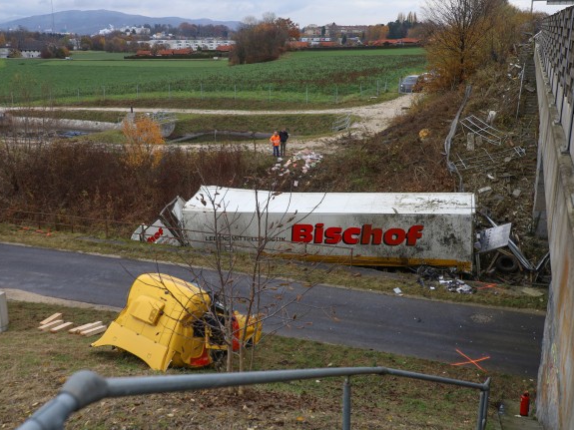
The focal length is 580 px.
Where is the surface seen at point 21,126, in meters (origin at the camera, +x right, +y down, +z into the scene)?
(-16.89, -5.65, 37.05)

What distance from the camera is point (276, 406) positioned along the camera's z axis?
28.7ft

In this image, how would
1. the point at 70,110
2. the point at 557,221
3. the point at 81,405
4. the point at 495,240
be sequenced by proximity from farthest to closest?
the point at 70,110
the point at 495,240
the point at 557,221
the point at 81,405

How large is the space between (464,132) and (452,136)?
111cm

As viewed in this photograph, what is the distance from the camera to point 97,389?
195cm

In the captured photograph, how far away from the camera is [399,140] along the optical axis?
3271cm

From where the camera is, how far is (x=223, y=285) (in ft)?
30.8

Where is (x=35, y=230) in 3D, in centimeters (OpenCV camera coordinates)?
(-1108, 70, 2567)

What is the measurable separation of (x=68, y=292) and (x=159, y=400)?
10691 mm

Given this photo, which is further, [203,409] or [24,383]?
[24,383]

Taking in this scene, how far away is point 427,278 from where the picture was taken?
61.5ft

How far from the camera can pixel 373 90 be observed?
61570 millimetres

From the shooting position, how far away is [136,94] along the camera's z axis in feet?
222

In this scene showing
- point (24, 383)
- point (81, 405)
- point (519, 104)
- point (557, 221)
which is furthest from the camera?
point (519, 104)

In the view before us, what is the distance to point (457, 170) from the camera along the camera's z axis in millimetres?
26252

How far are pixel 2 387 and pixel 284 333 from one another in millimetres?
7333

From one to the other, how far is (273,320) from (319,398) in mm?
6125

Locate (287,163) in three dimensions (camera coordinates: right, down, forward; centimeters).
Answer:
(6, -289, 3253)

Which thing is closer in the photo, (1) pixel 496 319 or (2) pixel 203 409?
(2) pixel 203 409

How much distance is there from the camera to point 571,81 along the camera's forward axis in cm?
867

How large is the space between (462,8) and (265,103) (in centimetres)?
2280

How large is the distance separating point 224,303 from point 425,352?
656 centimetres
